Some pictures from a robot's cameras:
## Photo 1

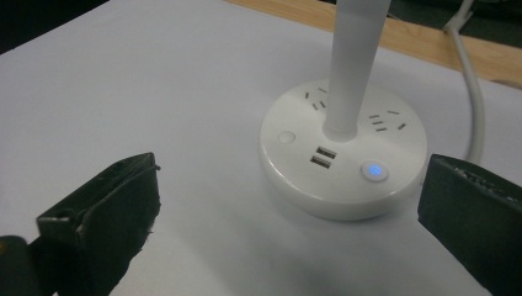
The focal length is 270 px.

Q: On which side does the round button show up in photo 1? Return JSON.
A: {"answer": "right"}
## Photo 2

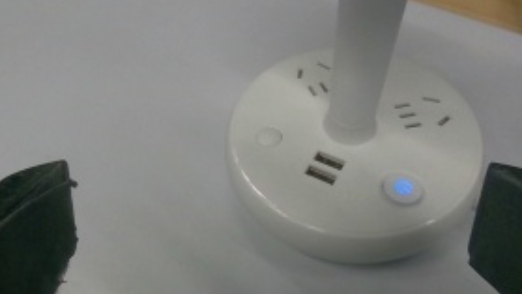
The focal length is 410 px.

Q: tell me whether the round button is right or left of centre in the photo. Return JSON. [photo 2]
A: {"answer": "right"}
